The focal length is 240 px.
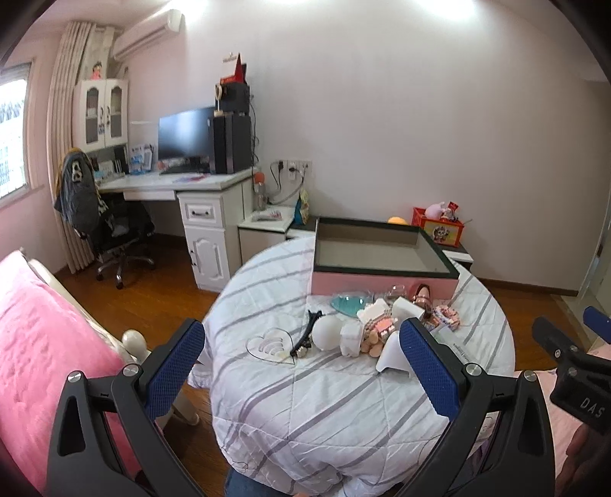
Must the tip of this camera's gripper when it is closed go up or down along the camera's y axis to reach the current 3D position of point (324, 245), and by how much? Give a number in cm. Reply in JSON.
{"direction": "up", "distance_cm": 4.9}

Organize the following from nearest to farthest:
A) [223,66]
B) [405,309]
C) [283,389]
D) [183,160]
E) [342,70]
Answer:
[283,389] → [405,309] → [223,66] → [342,70] → [183,160]

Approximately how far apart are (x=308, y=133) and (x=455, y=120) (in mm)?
1024

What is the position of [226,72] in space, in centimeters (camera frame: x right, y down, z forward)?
(-45.0, -109.2, 108.0)

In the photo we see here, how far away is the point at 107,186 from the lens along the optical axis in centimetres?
133.6

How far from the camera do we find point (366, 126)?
1.311 metres

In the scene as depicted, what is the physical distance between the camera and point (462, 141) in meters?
1.180

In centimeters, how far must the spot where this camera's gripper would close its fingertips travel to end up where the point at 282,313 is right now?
23.6

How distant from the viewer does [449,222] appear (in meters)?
1.254

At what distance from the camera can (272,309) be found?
1.193 ft

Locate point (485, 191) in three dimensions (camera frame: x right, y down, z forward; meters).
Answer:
(1.351, -0.435, 1.277)

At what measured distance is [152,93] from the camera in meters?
1.420

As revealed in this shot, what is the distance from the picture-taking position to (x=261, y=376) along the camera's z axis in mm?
256

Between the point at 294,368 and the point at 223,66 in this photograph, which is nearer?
the point at 294,368

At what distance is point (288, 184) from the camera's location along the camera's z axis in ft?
5.170

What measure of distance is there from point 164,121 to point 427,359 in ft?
6.489

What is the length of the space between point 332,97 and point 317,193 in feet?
2.190

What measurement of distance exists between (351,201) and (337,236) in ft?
3.407

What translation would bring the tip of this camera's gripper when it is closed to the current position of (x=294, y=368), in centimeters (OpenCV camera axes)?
(-0.7, 11.1, 13.8)

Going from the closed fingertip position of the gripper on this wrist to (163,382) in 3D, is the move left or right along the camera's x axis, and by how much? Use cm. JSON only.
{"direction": "left", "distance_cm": 5.0}

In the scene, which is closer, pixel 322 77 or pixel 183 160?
pixel 322 77

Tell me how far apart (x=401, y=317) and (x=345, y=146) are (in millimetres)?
1331

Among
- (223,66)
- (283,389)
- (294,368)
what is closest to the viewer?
(283,389)

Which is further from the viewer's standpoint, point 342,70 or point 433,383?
point 342,70

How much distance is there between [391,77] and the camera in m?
1.113

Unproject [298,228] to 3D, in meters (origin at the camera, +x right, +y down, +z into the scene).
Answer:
(-0.012, -0.142, 1.441)

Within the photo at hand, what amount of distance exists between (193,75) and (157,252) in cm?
157.0
